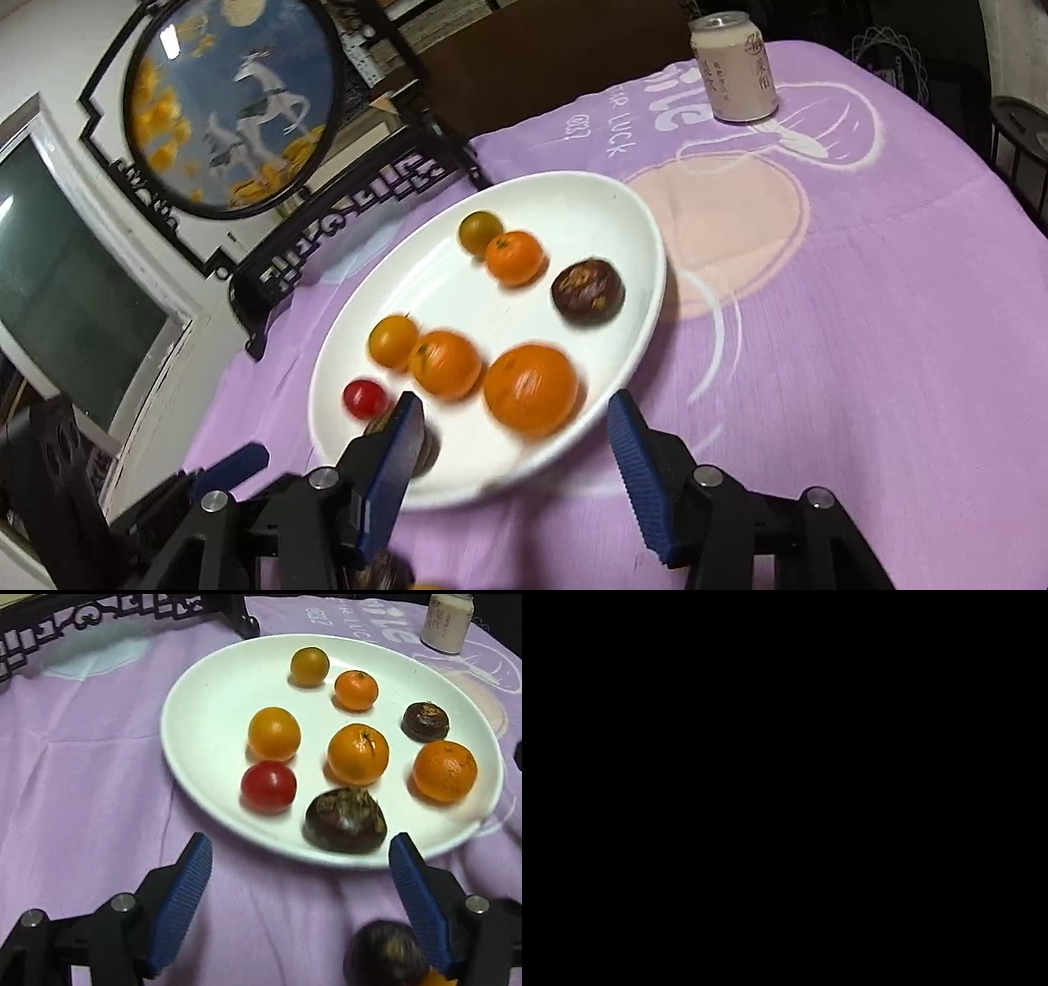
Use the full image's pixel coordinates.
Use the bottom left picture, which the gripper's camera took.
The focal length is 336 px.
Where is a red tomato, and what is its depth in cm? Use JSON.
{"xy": [269, 787], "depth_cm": 18.2}
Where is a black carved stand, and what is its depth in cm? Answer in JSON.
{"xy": [231, 597], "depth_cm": 38.2}
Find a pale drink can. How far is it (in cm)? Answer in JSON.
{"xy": [446, 626], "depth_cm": 40.6}
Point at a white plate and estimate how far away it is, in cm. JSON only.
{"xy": [212, 710], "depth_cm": 26.0}
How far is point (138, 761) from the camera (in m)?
0.228
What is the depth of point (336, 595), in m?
1.055
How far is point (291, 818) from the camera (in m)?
0.198
